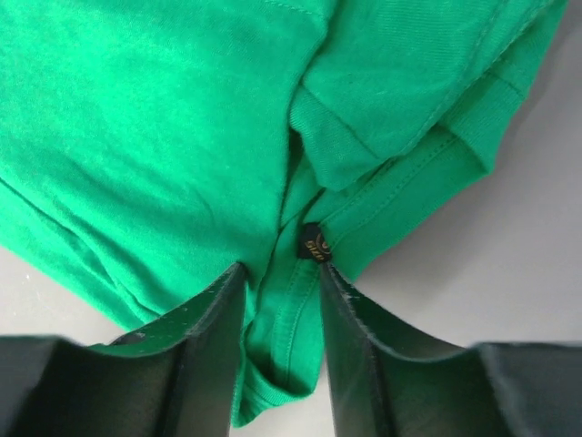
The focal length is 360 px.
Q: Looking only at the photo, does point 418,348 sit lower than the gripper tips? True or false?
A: True
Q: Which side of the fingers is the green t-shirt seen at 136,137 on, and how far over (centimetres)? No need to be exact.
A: 6 centimetres left
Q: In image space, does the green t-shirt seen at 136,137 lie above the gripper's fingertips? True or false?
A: True
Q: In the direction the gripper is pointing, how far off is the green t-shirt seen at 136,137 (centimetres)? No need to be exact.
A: Approx. 4 centimetres
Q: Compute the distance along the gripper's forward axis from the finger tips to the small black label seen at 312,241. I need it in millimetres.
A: Approx. 5 millimetres
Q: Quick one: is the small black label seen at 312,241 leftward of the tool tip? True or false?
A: False
